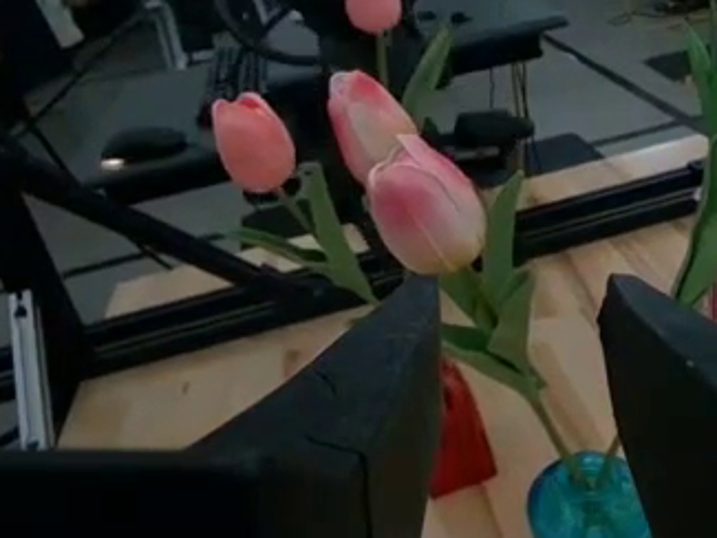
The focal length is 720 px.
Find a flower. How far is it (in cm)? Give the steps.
Position in the image: (426, 208)
Opposite edges: (379, 165), (473, 259)
Apparent span = sqrt((473 - 379)^2 + (259 - 165)^2) = 133 px
Real span: about 4.1 cm
Depth = focal length * real span / apparent span = 720 * 4.1 / 133 = 22.2 cm
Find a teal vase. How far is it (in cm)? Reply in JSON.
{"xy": [583, 519], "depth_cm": 36.0}
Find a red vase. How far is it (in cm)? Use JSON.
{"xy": [466, 468], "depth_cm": 48.9}
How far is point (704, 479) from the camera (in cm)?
7.2
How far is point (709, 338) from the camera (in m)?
0.082
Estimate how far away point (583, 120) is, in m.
3.234
